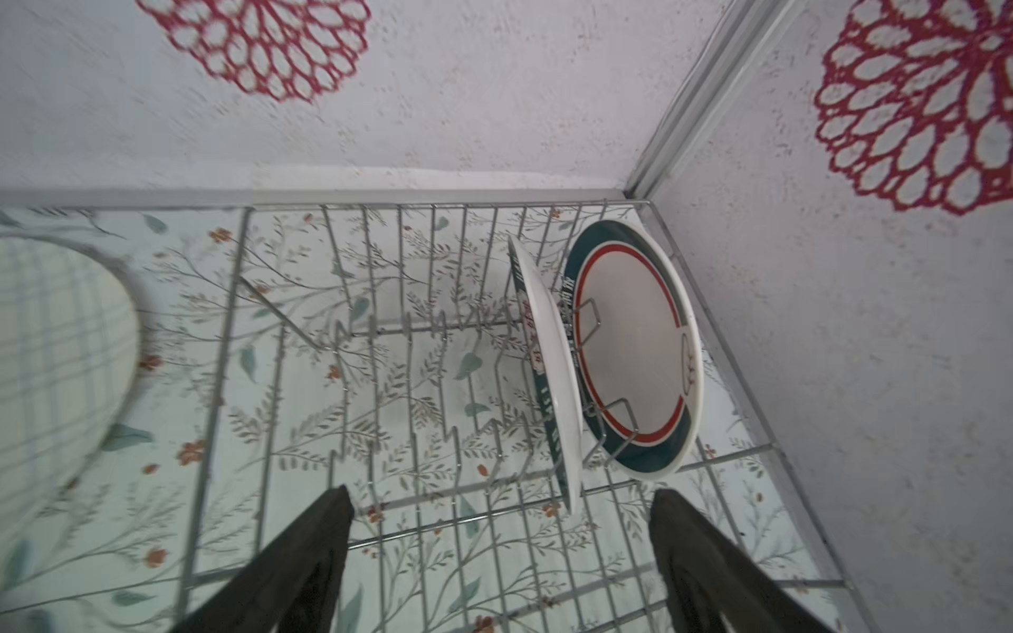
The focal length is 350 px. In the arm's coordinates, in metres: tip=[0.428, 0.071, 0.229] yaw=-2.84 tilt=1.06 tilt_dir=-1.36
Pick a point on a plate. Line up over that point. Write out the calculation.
Plate: at (634, 337)
Going straight down, the gripper lands at: (456, 547)
Offset right in the picture ≈ 0.117 m
Offset up in the picture ≈ 0.124 m
Picture right, in the arm's axes = (cos(yaw), sin(yaw)) = (cos(-2.84), sin(-2.84)) = (-0.955, -0.297)
Picture up, in the arm's axes = (-sin(yaw), cos(yaw)) = (0.297, -0.955)
Move = offset right · picture right + offset up · picture up = 0.117 · (-0.955, -0.297) + 0.124 · (0.297, -0.955) = (-0.075, -0.153) m
Target = tip + move = (0.428, 0.071) + (-0.075, -0.153) = (0.353, -0.082) m
Distance to move = √((-0.075)² + (-0.153)²) = 0.170 m
Lined up to begin with (within 0.02 m)? 0.170 ≥ 0.02, so no
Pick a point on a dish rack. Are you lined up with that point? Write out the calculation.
Dish rack: at (472, 555)
Going straight down, the gripper lands at: (456, 547)
Offset right in the picture ≈ 0.013 m
Offset up in the picture ≈ -0.005 m
Picture right, in the arm's axes = (cos(yaw), sin(yaw)) = (cos(-2.84), sin(-2.84)) = (-0.955, -0.297)
Picture up, in the arm's axes = (-sin(yaw), cos(yaw)) = (0.297, -0.955)
Move = offset right · picture right + offset up · picture up = 0.013 · (-0.955, -0.297) + (-0.005) · (0.297, -0.955) = (-0.014, 0.001) m
Target = tip + move = (0.428, 0.071) + (-0.014, 0.001) = (0.414, 0.072) m
Distance to move = √((-0.014)² + 0.001²) = 0.014 m
Lined up (within 0.02 m)? 0.014 < 0.02, so yes
